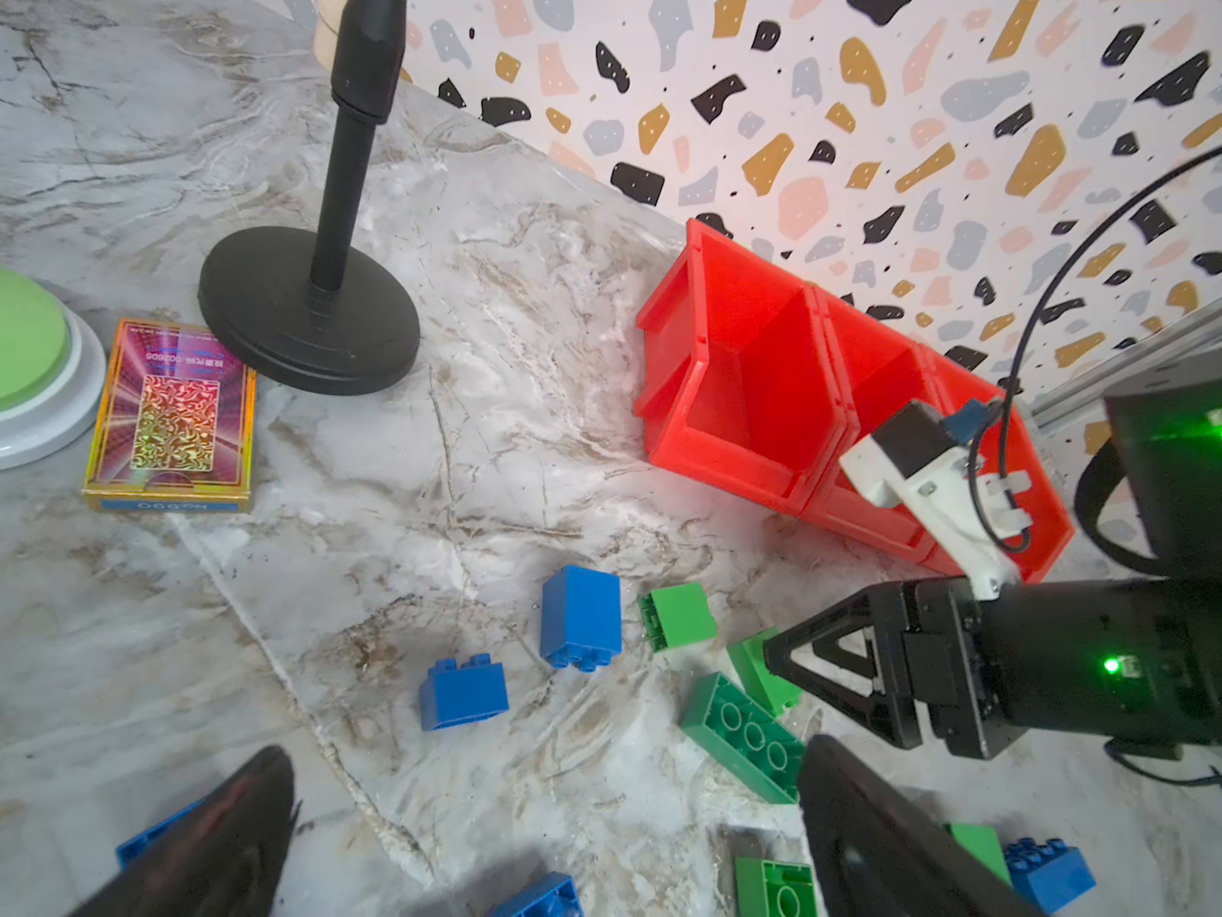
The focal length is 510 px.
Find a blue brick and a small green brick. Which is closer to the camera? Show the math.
Blue brick: at (581, 594), depth: about 26.2 cm
Small green brick: at (678, 619), depth: about 29.8 cm
Comparison: 26.2 < 29.8
Closer: blue brick
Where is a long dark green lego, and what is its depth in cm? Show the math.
Position in the image: (724, 720)
Endpoints: (725, 767), (770, 714)
Apparent size = sqrt((770 - 725)^2 + (767 - 714)^2) = 70 px
Actual size: about 3.7 cm
Depth = focal length * actual size / apparent size = 510 * 3.7 / 70 = 27.0 cm
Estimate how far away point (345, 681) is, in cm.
23.1
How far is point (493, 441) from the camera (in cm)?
32.1
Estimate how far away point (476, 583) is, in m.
0.275
